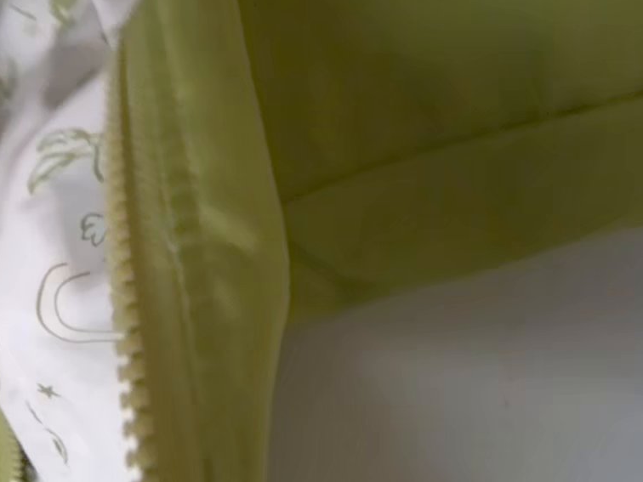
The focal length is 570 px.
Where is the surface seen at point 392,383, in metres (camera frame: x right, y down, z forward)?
(0.022, 0.047, 0.209)

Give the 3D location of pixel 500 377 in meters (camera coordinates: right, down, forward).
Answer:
(0.052, 0.041, 0.199)

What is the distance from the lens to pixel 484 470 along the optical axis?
0.198 metres

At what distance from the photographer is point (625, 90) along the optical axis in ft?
0.615

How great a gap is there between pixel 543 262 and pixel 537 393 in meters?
0.037

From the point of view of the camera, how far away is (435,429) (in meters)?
0.203

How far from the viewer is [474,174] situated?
0.637 ft

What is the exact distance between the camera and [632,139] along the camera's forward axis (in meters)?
0.187

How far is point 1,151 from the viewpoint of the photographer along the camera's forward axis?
17.1cm

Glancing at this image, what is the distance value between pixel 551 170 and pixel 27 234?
0.154 m

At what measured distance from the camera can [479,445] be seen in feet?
0.653

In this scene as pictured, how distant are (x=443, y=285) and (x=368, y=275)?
24 mm

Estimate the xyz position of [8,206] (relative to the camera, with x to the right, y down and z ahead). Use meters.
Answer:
(-0.095, -0.011, 0.158)

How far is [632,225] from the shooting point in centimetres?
19.1

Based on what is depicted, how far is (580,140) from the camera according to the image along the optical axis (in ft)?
0.620

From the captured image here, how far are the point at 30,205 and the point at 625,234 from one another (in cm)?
17.1
